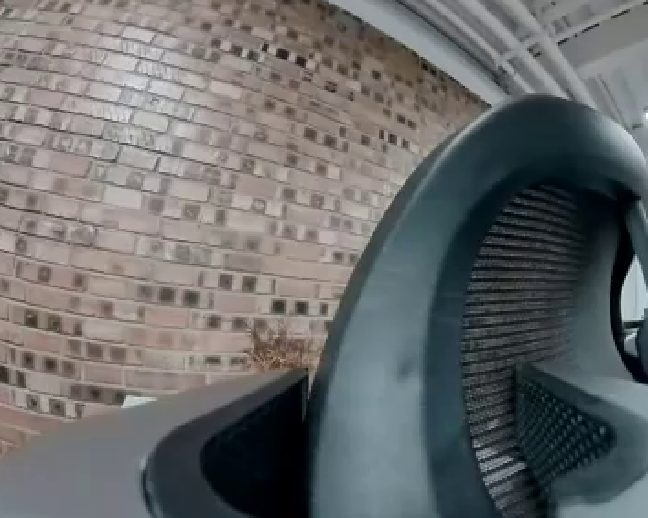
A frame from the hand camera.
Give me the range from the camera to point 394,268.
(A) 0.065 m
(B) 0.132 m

A

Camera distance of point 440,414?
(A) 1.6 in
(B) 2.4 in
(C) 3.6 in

B

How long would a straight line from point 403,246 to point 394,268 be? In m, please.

0.006 m

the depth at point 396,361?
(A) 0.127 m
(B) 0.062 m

B

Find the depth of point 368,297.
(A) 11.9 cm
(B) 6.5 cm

B

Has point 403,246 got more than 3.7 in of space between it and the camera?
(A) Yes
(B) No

B

